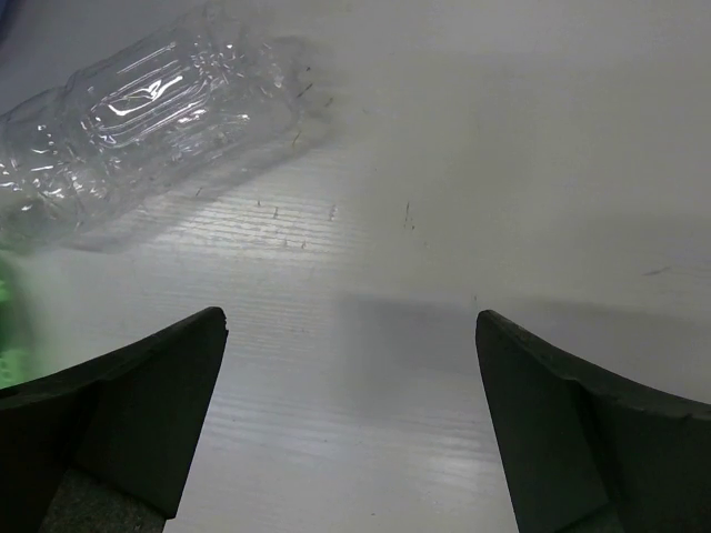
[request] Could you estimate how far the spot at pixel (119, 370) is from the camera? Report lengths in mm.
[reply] 91 mm.
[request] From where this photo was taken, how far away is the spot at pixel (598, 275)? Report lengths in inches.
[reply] 8.3 in.
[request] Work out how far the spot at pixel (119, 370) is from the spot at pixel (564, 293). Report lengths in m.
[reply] 0.193 m.
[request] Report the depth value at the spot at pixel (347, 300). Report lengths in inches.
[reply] 9.0 in.
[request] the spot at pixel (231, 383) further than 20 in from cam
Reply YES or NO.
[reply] NO.
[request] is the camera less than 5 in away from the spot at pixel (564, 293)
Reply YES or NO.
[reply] NO.
